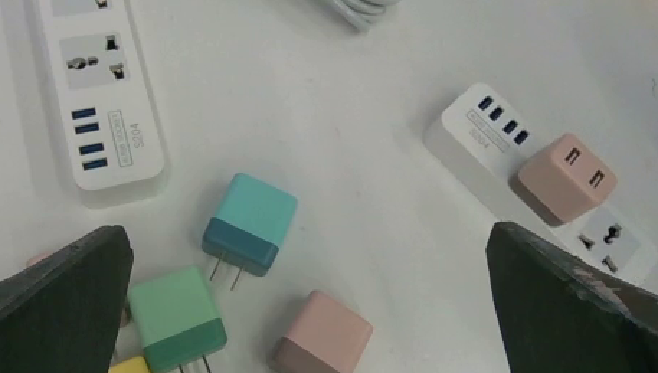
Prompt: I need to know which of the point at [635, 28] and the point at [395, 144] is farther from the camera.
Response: point at [635, 28]

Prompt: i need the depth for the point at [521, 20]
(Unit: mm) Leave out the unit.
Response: 471

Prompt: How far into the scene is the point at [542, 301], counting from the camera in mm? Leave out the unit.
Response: 116

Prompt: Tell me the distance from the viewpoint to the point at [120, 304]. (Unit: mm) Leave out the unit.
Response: 142

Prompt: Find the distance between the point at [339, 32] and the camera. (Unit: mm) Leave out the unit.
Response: 431

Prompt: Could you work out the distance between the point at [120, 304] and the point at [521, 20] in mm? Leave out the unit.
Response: 412

